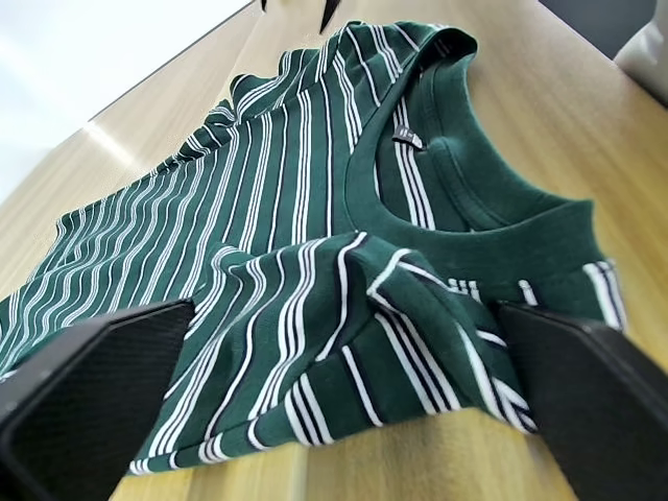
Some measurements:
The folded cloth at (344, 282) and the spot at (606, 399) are 7.2 centimeters apart.
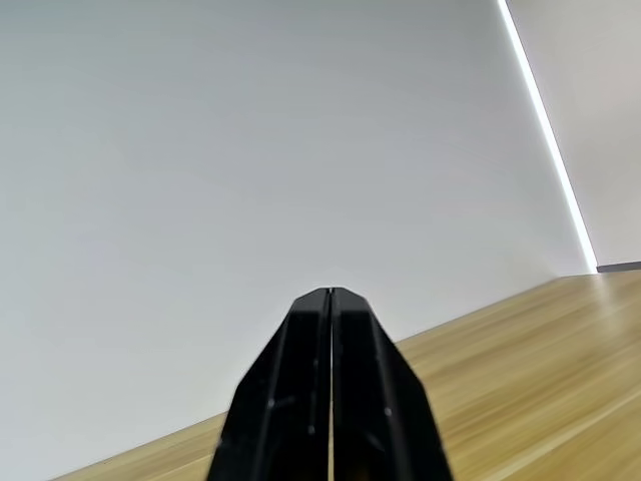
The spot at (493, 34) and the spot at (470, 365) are 89.5 centimeters apart.
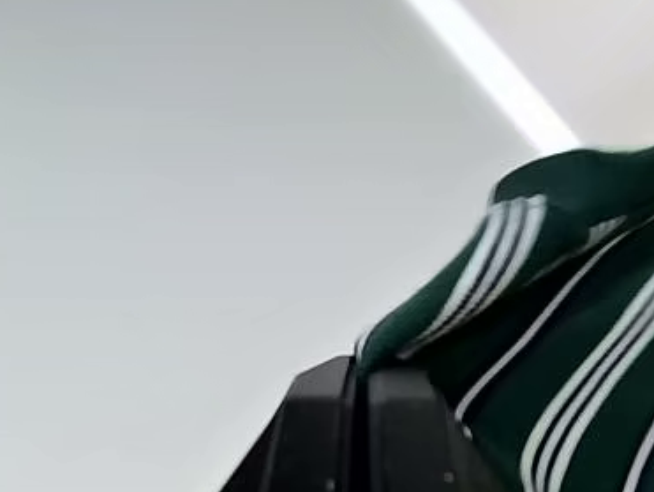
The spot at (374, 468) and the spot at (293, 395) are 1.7 centimeters apart.
